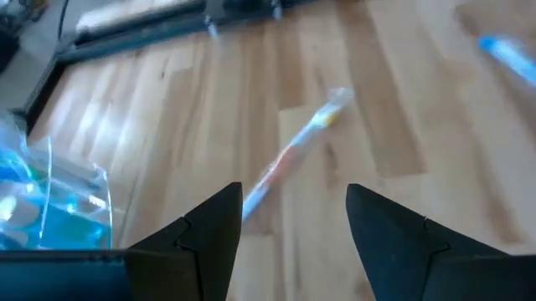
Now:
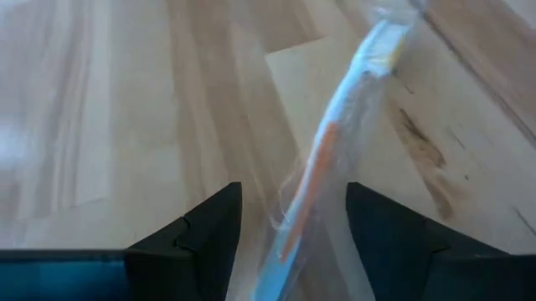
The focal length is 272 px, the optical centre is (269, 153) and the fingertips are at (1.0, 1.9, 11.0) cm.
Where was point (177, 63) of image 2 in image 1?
[240, 111]
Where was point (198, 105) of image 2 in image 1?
[244, 132]
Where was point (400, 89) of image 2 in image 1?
[332, 133]
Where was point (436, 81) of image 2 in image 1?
[348, 133]
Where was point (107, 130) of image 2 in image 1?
[207, 138]
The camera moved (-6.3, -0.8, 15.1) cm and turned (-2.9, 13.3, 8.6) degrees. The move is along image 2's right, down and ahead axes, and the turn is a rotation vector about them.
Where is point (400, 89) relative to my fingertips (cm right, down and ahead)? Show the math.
In image 1: (332, 133)
Lens distortion: small
Corrected for the turn = (332, 133) rotated by (2.9, -13.3, -8.6) degrees = (264, 115)
Disparity in x = 264 − 400 = -136 px
Pixels from centre = 264 − 269 = -5 px
Depth = (focal length × move right − pixels from centre × move ahead) / disparity = (272 × (-6.3) − (-5) × 15.1) / (-136) = (-1713.6 − (-75.5)) / (-136) = -1638.1 / (-136) = 12.0 cm
Right of the camera = (x − centre x) × depth / focal length = (400 − 269) × 12.0 / 272 = 5.8 cm
Down from the camera = (y − centre y) × depth / focal length = (89 − 153) × 12.0 / 272 = -2.8 cm
Offset = (right, down, depth) − fingertips = (5.8, -2.8, 12.0) − (1.0, 1.9, 11.0) = (4.8, -4.7, 1.0) cm
If I closed now, would that point be between the fingertips? no
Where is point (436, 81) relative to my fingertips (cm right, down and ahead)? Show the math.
In image 1: (348, 133)
Lens distortion: small
Corrected for the turn = (348, 133) rotated by (2.9, -13.3, -8.6) degrees = (279, 113)
Disparity in x = 279 − 436 = -157 px
Pixels from centre = 279 − 269 = 10 px
Depth = (focal length × move right − pixels from centre × move ahead) / disparity = (272 × (-6.3) − 10 × 15.1) / (-157) = (-1713.6 − 151) / (-157) = -1864.6 / (-157) = 11.9 cm
Right of the camera = (x − centre x) × depth / focal length = (436 − 269) × 11.9 / 272 = 7.3 cm
Down from the camera = (y − centre y) × depth / focal length = (81 − 153) × 11.9 / 272 = -3.2 cm
Offset = (right, down, depth) − fingertips = (7.3, -3.2, 11.9) − (1.0, 1.9, 11.0) = (6.3, -5.1, 0.9) cm
If I closed now, would that point be between the fingertips? no
